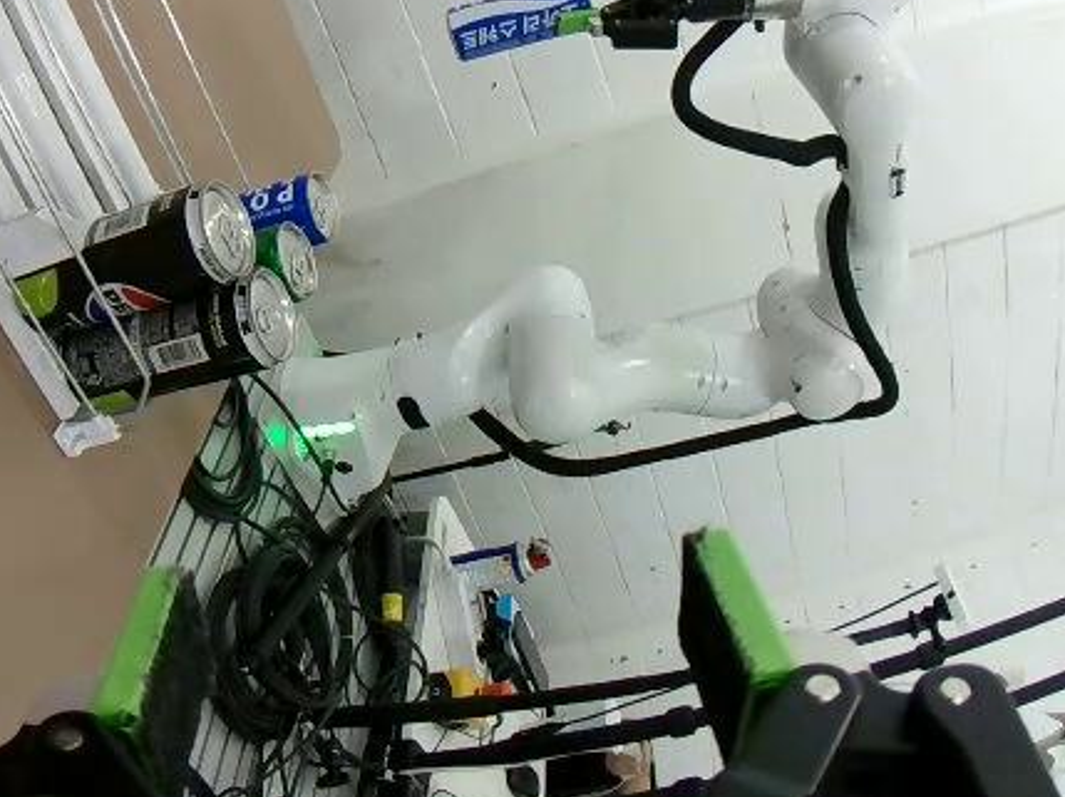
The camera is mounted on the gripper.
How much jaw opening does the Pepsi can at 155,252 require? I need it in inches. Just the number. 2
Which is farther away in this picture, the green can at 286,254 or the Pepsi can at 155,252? green can
